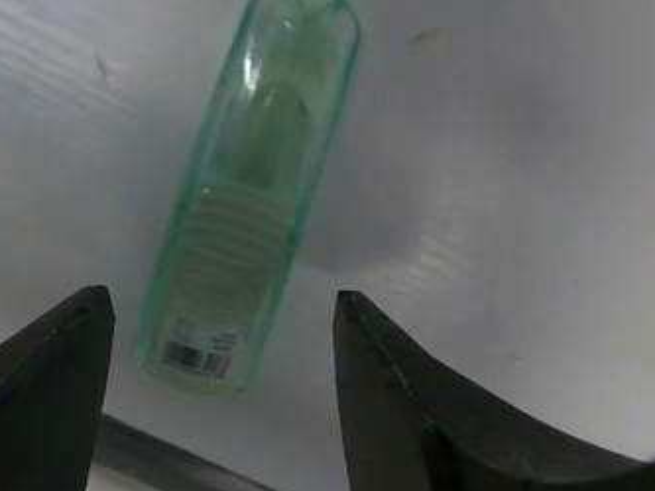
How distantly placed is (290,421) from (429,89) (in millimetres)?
81

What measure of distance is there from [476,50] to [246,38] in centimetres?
4.1

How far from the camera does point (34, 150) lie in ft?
0.475

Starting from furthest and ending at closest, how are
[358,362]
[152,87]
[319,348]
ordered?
[319,348] → [152,87] → [358,362]

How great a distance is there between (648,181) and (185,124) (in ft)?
0.286

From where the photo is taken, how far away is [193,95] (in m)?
0.140

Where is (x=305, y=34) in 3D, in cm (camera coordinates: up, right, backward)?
(3.6, -0.4, -12.8)

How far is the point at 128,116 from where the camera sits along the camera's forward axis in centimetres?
14.2

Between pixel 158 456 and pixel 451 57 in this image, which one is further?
pixel 158 456

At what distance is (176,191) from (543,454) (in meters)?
0.093

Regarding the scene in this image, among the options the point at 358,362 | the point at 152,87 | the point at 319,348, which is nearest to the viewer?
the point at 358,362

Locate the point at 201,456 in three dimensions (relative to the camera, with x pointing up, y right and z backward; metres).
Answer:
(-0.050, -0.030, -0.182)

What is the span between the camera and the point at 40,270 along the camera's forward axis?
0.516 feet

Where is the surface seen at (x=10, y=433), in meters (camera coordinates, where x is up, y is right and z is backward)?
(-0.022, -0.036, -0.086)

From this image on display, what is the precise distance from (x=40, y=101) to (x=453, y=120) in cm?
7.7

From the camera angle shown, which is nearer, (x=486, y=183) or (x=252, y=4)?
(x=252, y=4)

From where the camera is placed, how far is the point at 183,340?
150 mm

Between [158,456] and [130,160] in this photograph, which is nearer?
[130,160]

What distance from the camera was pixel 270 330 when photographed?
0.164 m

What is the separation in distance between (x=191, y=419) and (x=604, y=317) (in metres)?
0.092

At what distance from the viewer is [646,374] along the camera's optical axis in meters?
0.171

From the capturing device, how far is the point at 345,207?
151mm

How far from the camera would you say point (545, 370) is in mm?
170
